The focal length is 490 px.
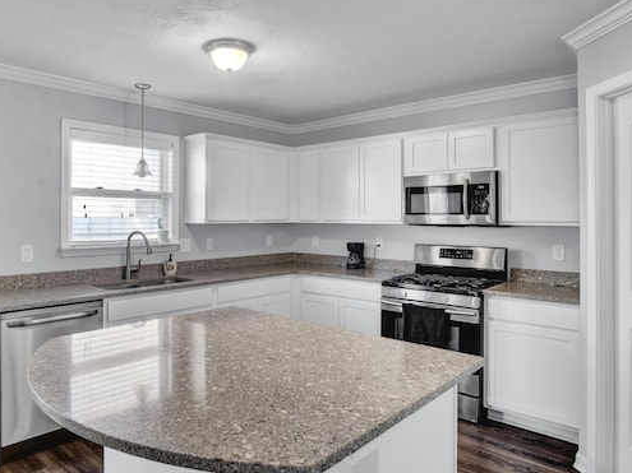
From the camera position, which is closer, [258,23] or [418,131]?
[258,23]

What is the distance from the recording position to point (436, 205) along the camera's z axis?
398 cm

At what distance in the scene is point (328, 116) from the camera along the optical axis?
4928 mm

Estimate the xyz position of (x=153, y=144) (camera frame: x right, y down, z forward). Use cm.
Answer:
(-138, -78, 410)

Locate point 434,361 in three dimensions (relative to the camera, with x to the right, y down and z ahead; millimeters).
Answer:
(401, 427, 1698)

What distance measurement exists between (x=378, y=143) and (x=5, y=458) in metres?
3.55

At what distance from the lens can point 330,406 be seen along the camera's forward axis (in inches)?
49.2

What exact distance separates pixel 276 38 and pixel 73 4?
1.07 metres

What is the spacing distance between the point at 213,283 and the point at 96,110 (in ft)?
5.31

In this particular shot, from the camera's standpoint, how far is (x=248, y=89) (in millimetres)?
3885

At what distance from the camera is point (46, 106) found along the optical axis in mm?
3394

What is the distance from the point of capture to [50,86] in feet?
11.1

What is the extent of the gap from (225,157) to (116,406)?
3348mm

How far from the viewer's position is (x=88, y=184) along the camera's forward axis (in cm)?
370

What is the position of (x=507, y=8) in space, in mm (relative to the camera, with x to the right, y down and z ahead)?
(932, -1119, 2502)

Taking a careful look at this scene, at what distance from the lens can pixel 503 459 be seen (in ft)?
9.57

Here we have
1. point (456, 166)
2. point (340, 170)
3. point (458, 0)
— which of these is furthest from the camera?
point (340, 170)

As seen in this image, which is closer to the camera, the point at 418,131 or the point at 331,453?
the point at 331,453

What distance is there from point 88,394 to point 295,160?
390cm

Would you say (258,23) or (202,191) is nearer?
(258,23)

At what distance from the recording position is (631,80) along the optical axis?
2.46 metres

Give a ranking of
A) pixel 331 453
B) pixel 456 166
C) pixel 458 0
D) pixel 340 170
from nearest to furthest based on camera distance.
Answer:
pixel 331 453 < pixel 458 0 < pixel 456 166 < pixel 340 170

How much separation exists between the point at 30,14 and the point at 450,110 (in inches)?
126
